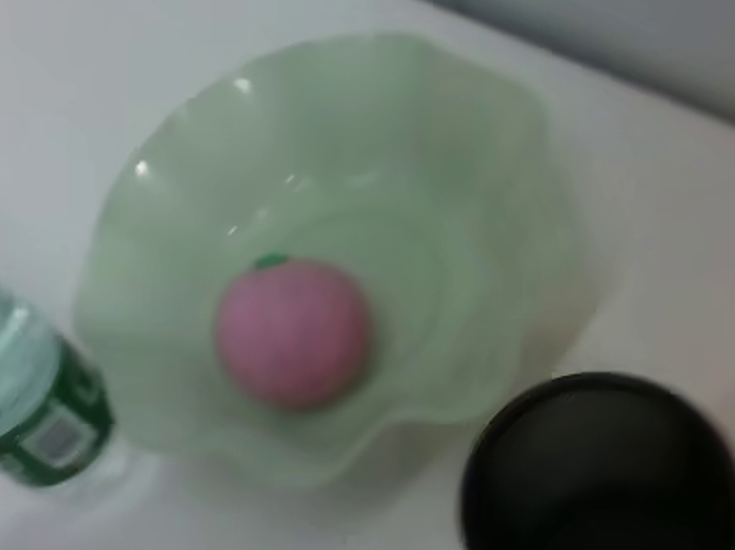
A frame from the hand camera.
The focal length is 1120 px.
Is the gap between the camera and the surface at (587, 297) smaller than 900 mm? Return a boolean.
True
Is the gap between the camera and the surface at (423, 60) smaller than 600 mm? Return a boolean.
True
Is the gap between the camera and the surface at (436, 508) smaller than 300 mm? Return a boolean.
False
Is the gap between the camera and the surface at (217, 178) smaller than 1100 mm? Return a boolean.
True
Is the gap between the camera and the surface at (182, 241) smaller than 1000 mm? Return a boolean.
True
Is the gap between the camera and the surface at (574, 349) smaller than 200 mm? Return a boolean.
False
